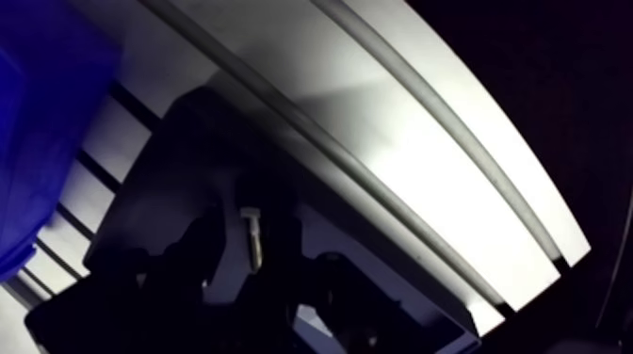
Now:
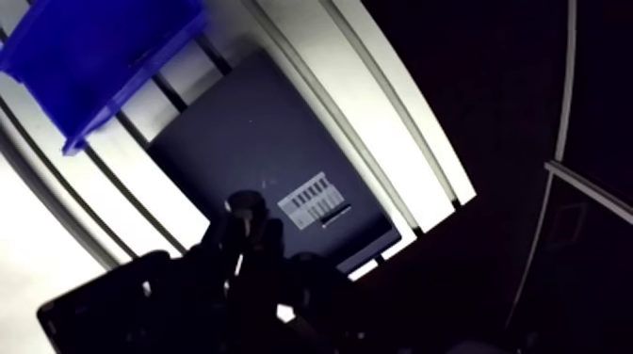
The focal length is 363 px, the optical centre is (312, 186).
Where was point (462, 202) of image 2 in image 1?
[570, 263]
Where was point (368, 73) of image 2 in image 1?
[404, 95]
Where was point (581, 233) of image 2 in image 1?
out of view
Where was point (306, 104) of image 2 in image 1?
[297, 175]
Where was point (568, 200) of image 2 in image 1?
out of view
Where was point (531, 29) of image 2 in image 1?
out of view
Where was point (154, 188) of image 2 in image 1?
hidden
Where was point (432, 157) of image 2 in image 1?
[527, 209]
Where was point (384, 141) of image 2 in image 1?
[448, 203]
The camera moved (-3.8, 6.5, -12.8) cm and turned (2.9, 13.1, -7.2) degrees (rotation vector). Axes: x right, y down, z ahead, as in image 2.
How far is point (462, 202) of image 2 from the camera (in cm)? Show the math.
Match in image 1: (570, 263)
Lens distortion: too large to triangulate
Depth by eye ~ 35.5 cm
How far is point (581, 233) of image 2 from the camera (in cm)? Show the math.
Match in image 1: out of view, so can't triangulate
Depth by eye ~ 161.4 cm
